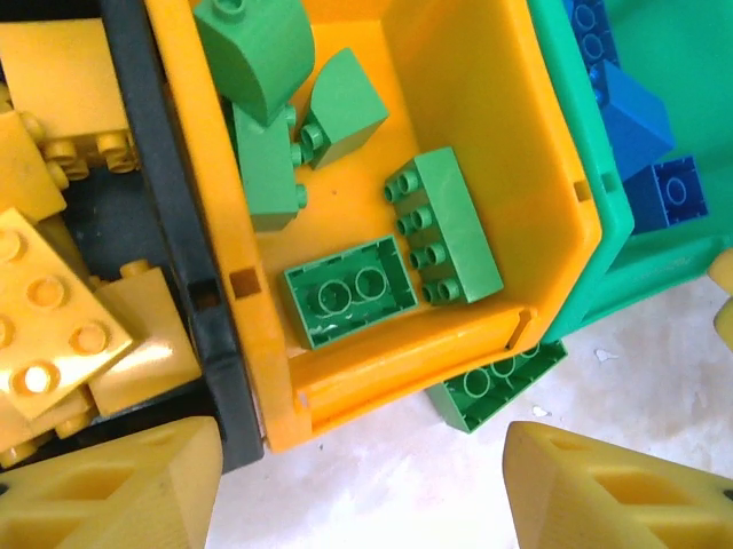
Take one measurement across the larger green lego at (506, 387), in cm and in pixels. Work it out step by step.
Physical size ≈ 5.2 cm
Edges: (441, 413), (547, 371)
Apparent size = √((547 − 441)² + (413 − 371)²) = 114 px
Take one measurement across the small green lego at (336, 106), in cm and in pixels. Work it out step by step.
Physical size ≈ 3.3 cm
Edges: (302, 127), (372, 86)
Apparent size = √((372 − 302)² + (127 − 86)²) = 81 px
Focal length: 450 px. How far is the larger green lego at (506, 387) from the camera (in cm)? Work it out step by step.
Distance = focal length × physical size ÷ apparent size = 450 × 5.2 ÷ 114 = 20.5 cm
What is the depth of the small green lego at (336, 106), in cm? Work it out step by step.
Distance = focal length × physical size ÷ apparent size = 450 × 3.3 ÷ 81 = 18.3 cm
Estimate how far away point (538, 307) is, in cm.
17.7
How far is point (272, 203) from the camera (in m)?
0.16
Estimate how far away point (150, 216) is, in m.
0.18
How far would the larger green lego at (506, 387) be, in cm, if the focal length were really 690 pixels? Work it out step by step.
Distance = focal length × physical size ÷ apparent size = 690 × 5.2 ÷ 114 = 31.5 cm
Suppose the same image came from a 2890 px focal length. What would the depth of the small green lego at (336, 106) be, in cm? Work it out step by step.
Distance = focal length × physical size ÷ apparent size = 2890 × 3.3 ÷ 81 = 117.7 cm
